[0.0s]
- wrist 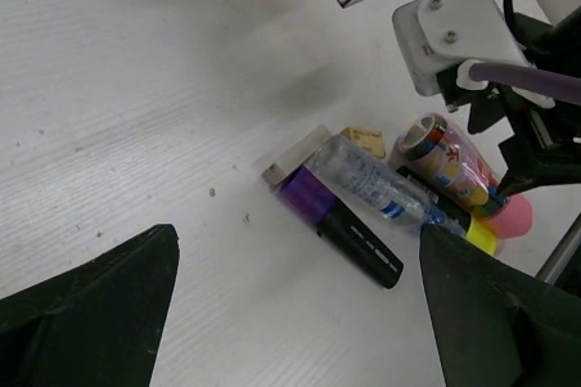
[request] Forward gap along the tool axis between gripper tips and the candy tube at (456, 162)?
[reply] About 17.1 cm.
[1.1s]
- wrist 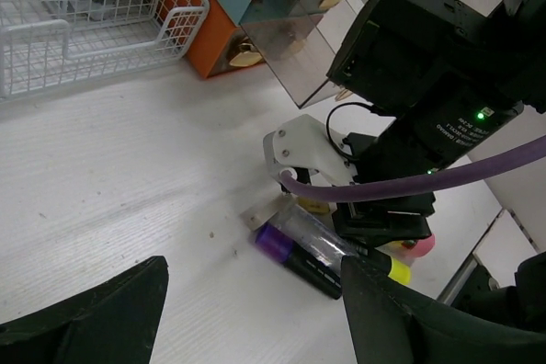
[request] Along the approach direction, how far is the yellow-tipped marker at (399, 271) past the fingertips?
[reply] Close to 13.6 cm.
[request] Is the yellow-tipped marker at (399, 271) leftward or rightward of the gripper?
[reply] My answer: right.
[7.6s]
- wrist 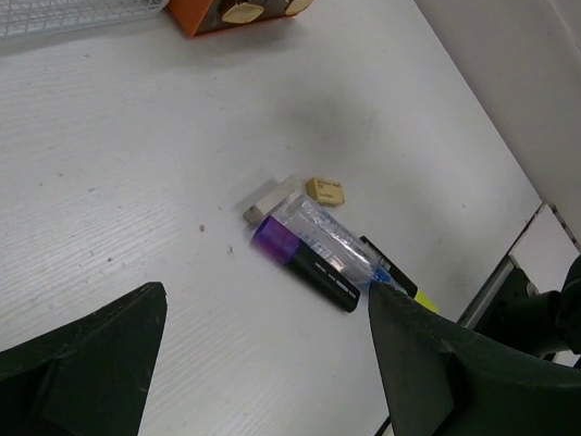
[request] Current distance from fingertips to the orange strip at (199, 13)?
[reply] My estimate: 29.2 cm.
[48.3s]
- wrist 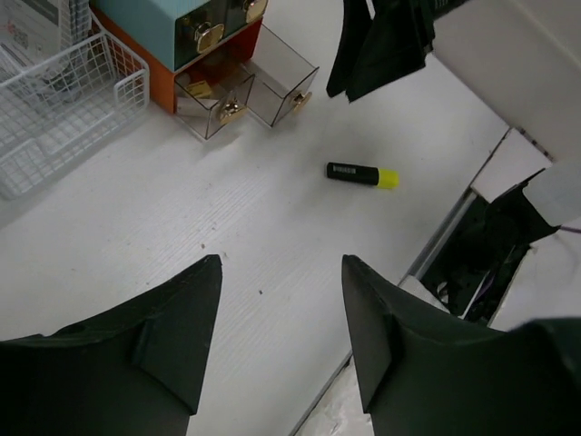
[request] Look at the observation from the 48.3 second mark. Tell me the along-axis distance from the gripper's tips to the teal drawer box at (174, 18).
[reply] About 26.9 cm, forward only.
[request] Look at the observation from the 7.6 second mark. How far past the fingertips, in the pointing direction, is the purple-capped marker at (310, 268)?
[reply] Approx. 11.6 cm.
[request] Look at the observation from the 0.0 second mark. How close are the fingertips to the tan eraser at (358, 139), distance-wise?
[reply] The gap is 23.4 cm.
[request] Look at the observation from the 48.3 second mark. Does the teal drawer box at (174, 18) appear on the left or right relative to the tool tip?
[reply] Going by the photo, left.
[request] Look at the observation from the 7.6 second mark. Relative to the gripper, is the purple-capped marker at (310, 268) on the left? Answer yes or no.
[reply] no
